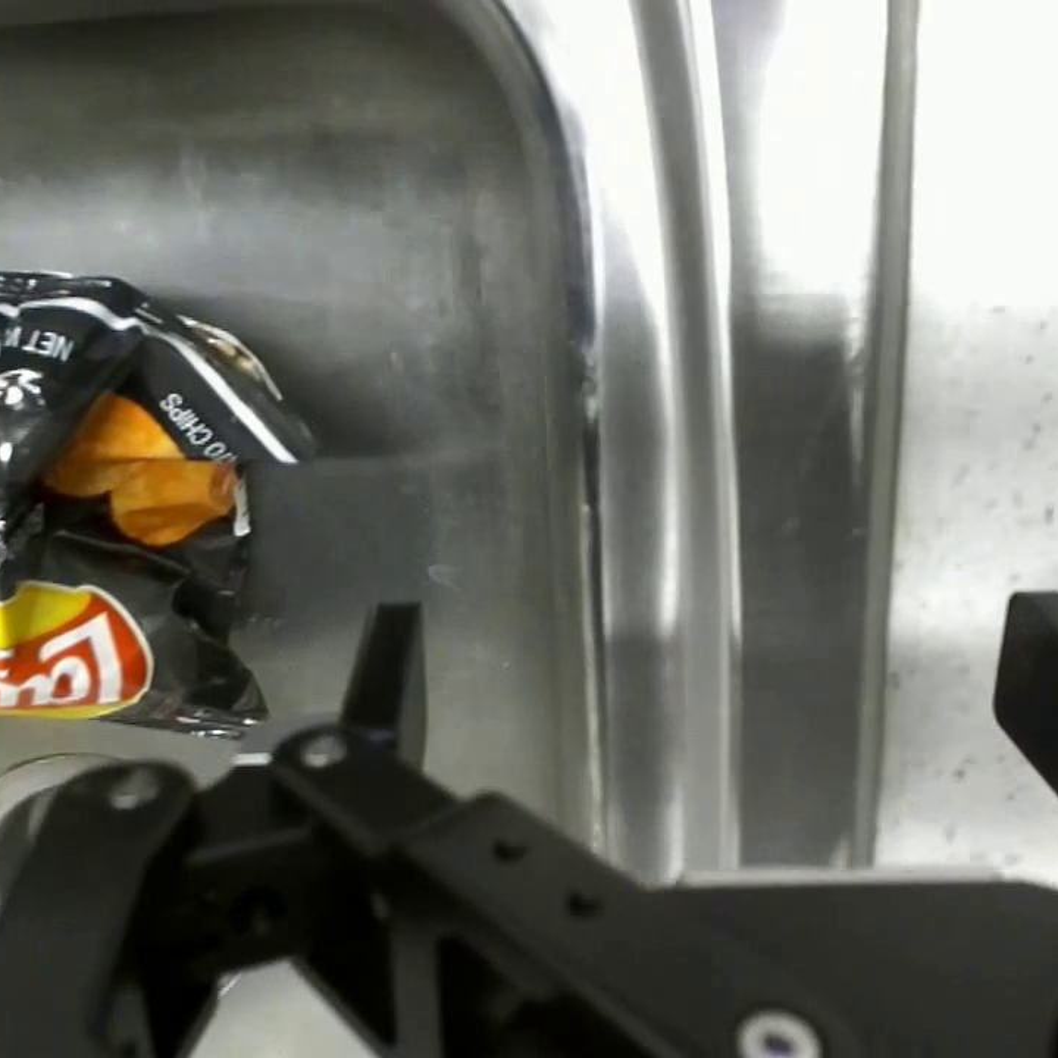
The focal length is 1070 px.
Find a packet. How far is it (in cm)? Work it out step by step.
Location: (52, 604)
Endpoints: (37, 714), (75, 278)
Size in the image = √((75 − 37)² + (714 − 278)²) = 438 px
True size ≈ 11.2 cm
Distance = focal length × true size / size in the image = 1070 × 11.2 / 438 = 27.4 cm
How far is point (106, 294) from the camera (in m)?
0.257
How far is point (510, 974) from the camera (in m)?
0.082
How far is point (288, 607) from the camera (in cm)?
33.7
